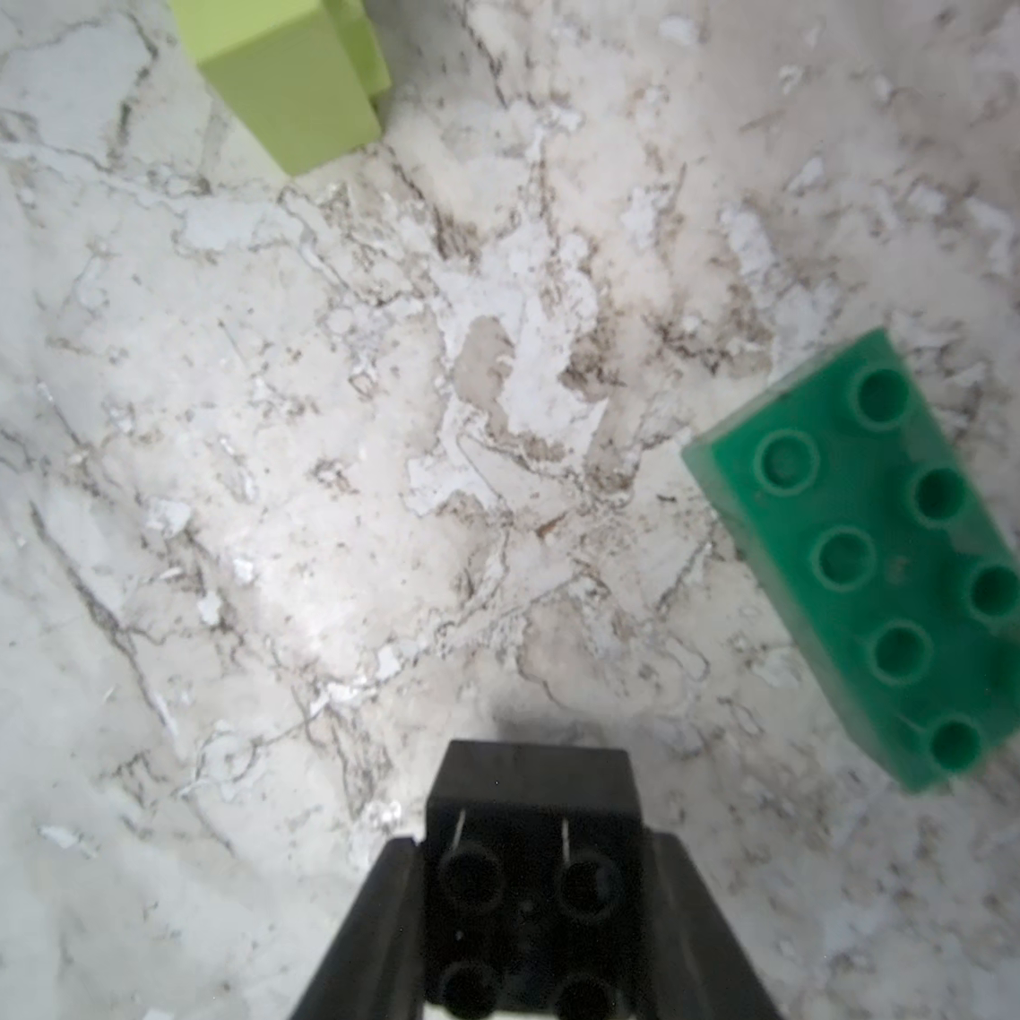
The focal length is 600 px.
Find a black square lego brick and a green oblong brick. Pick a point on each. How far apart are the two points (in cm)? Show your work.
Black square lego brick: at (530, 793), depth ≈ 8.6 cm
Green oblong brick: at (884, 560), depth ≈ 9.4 cm
Gap in the image plane ≈ 6.3 cm
Depth gap = 9.4 - 8.6 = 0.8 cm
Straight-line distance = sqrt(gap in the image plane^2 + depth gap^2) = sqrt(6.3^2 + 0.8^2) = 6.4 cm
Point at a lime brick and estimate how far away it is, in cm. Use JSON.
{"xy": [294, 85], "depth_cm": 9.0}
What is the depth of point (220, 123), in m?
0.111
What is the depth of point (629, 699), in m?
0.117
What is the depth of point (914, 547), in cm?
9.4
